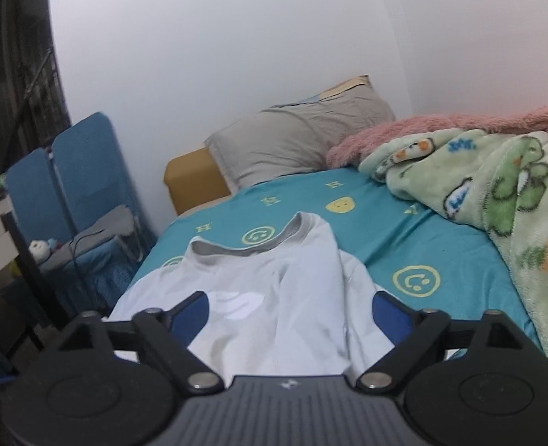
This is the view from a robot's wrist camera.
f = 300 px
**How far back is the spot at (89, 161) relative to the spot at (408, 353), as seen by the camera? No need to be exact. Don't use digits.**
one hundred seven centimetres

**Find the distance between the spot at (370, 340) and the camera. No need to be exact. Don't use digits.**
twenty-eight centimetres

**dist the spot at (89, 161) to the spot at (408, 353)? No need to be exact. Don't use digits.**
one hundred forty-two centimetres

**Find the real distance, not the image one, between the spot at (370, 340) and the spot at (439, 161). No need to be exact. Don't use digits.**
forty centimetres

**Between the spot at (364, 229) and the spot at (98, 158), which is at greater depth?**
the spot at (98, 158)

